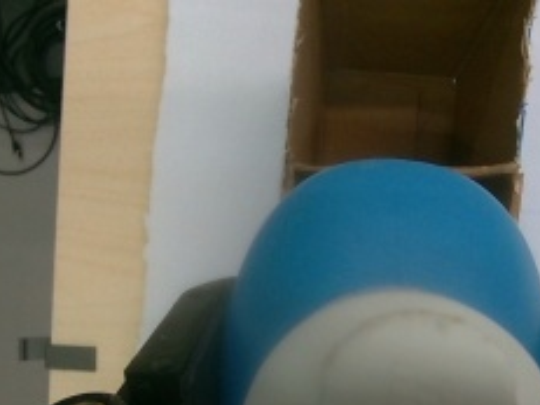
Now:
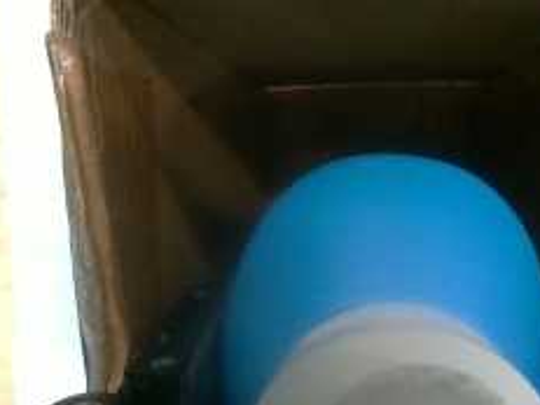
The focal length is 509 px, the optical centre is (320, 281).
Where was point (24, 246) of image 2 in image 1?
[154, 274]
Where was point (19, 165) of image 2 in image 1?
[158, 223]
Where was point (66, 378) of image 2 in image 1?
hidden
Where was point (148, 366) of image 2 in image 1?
on the gripper
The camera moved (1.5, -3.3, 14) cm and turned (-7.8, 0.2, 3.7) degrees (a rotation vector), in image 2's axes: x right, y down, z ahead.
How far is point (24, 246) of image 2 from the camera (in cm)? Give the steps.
Match in image 1: (154, 274)
Lens distortion: small
With the camera's turn undone = (154, 274) rotated by (7.8, -0.2, -3.7) degrees = (148, 215)
Parallax in x = 148 - 24 = 124 px
Pixels from centre = 148 - 320 = -172 px
Depth = (focal length * move right - pixels from centre * move ahead) / parallax = (509 * 1.5 - (-172) * 14) / 124 = (763.5 - (-2408)) / 124 = 3171.5 / 124 = 25.6 cm
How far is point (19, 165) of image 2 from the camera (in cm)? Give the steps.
Match in image 1: (158, 223)
Lens distortion: small
With the camera's turn undone = (158, 223) rotated by (7.8, -0.2, -3.7) degrees = (146, 162)
Parallax in x = 146 - 19 = 127 px
Pixels from centre = 146 - 320 = -174 px
Depth = (focal length * move right - pixels from centre * move ahead) / parallax = (509 * 1.5 - (-174) * 14) / 127 = (763.5 - (-2436)) / 127 = 3199.5 / 127 = 25.2 cm
